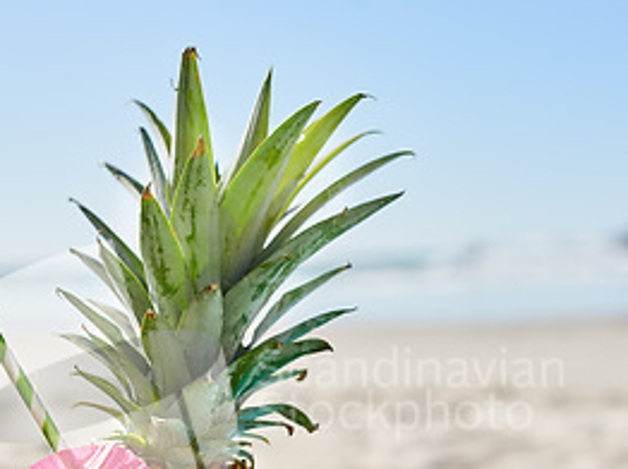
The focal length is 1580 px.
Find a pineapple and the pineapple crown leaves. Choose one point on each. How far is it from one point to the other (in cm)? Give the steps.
Pineapple: at (200, 422), depth ≈ 68.3 cm
Pineapple crown leaves: at (219, 273), depth ≈ 69.4 cm
Offset in the image plane ≈ 6.5 cm
Depth offset = 69.4 − 68.3 = 1.1 cm
Straight-line distance = √(offset in the image plane² + depth offset²) = √(6.5² + 1.1²) = 6.6 cm
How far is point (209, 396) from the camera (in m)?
0.679
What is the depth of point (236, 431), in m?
0.698
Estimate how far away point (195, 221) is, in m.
0.679
